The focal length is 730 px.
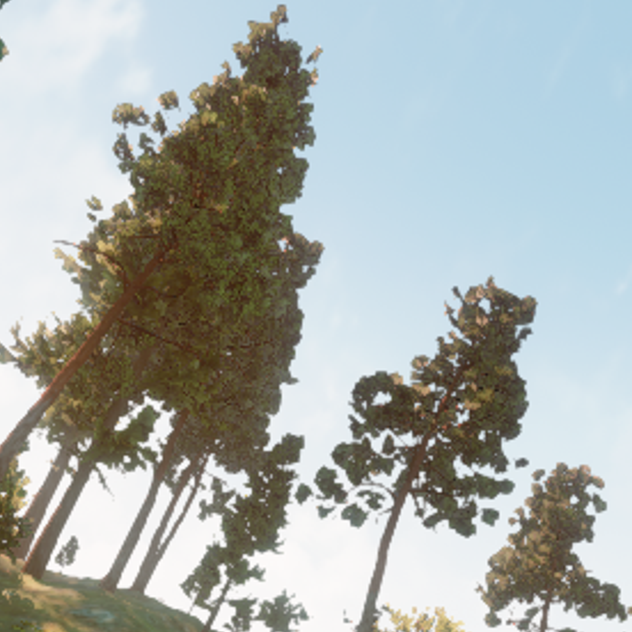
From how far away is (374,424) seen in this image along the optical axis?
54484mm

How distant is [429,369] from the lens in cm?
6055

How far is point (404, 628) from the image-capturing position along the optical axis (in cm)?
6091

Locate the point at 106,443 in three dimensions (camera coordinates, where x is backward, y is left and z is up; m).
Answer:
(-48.55, 14.75, -8.94)

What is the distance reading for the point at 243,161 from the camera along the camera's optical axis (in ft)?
169

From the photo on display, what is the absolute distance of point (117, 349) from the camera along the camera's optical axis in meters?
69.8

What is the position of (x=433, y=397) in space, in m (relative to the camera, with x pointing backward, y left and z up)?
(-59.46, -8.71, -6.73)

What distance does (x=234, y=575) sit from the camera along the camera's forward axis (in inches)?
1956

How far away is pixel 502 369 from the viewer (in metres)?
54.2

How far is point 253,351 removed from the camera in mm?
61586

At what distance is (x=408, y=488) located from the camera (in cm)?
5223

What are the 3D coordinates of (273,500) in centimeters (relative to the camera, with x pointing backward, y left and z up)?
(-5350, 349, -1388)
